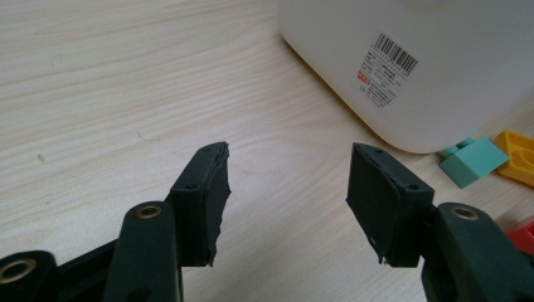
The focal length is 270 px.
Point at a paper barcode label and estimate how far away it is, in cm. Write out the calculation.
Location: (388, 66)
Opposite edges: (365, 57), (404, 86)
Apparent size = √((404 - 365)² + (86 - 57)²) = 49 px
Actual size ≈ 2.7 cm
Distance from the camera = focal length × actual size / apparent size = 270 × 2.7 / 49 = 14.9 cm
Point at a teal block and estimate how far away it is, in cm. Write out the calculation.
Location: (475, 156)
Opposite edges: (446, 173), (493, 146)
Apparent size = √((493 - 446)² + (173 - 146)²) = 54 px
Actual size ≈ 3.3 cm
Distance from the camera = focal length × actual size / apparent size = 270 × 3.3 / 54 = 16.5 cm
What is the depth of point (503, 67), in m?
0.112
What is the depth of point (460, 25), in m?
0.108
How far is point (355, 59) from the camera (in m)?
0.158
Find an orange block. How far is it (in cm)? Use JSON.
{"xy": [516, 144], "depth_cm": 18.2}
